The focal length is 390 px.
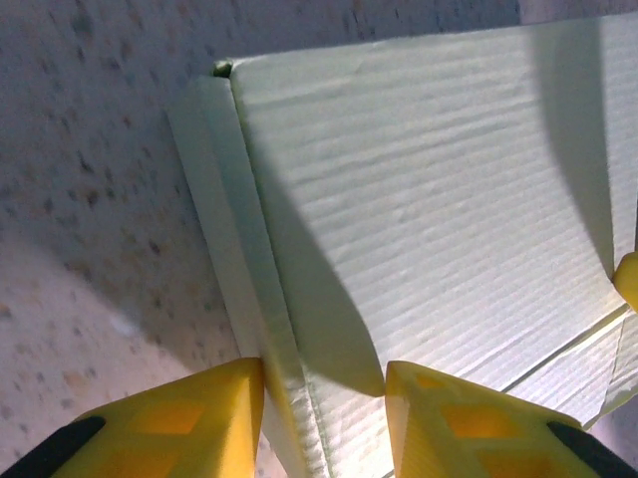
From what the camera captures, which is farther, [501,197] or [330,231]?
[501,197]

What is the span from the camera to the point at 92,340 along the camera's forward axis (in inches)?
3.82

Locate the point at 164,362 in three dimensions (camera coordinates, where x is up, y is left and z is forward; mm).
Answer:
(-34, 42, 106)

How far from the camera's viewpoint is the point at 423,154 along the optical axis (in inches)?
3.38

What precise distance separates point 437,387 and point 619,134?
0.354 ft

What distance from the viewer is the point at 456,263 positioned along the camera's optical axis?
0.096 meters

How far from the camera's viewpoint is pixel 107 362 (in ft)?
0.326

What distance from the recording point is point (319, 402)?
83 mm

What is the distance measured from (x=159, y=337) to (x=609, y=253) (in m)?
0.147

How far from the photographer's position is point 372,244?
83mm

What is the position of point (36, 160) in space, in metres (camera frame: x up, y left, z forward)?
(0.018, 0.064, 0.087)

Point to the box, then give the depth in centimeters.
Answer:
(419, 199), 8.7 centimeters

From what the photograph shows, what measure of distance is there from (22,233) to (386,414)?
95 millimetres

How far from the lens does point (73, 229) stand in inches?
3.62

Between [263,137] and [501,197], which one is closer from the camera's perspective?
[263,137]

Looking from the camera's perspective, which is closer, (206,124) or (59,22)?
(206,124)

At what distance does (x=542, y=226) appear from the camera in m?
0.111

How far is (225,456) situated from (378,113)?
0.224 feet
